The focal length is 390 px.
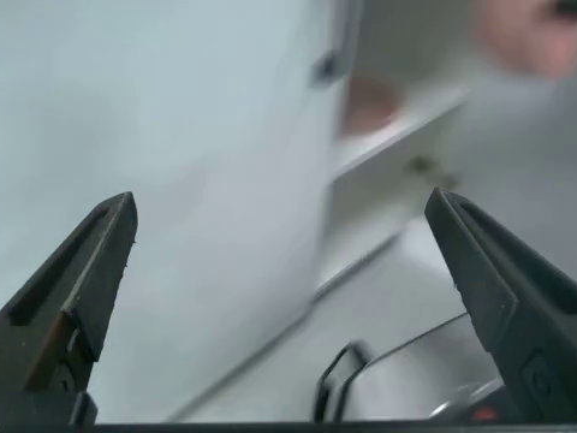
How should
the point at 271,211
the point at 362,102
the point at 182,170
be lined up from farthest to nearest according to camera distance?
the point at 362,102 > the point at 271,211 > the point at 182,170

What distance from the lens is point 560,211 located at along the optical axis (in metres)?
0.735

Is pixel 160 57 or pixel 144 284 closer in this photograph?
pixel 160 57

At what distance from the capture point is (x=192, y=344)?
1.652 ft

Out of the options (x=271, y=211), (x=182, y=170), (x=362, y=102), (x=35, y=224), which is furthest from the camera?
(x=362, y=102)

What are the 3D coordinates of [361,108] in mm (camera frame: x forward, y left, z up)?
(670, -118, 178)

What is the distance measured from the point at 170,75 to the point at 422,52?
1.993 feet

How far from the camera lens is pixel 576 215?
0.726 meters

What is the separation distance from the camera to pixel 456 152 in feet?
2.598

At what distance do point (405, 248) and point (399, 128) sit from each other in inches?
17.64

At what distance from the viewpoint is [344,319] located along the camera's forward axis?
2.916 ft

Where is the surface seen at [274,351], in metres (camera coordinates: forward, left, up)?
(0.818, 0.031, -0.280)

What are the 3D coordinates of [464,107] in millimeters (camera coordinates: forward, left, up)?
(736, -312, 195)

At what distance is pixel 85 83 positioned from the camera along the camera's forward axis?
222 mm

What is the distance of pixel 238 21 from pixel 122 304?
262mm

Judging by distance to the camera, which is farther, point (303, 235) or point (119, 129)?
point (303, 235)

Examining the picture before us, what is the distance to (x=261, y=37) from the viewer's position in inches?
11.88

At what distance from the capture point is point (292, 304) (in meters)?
0.700

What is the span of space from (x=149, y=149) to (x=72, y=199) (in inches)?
2.50

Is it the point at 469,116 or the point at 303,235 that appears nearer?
the point at 303,235

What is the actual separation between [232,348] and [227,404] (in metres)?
0.199

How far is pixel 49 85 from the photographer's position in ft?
0.684

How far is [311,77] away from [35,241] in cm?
27.1
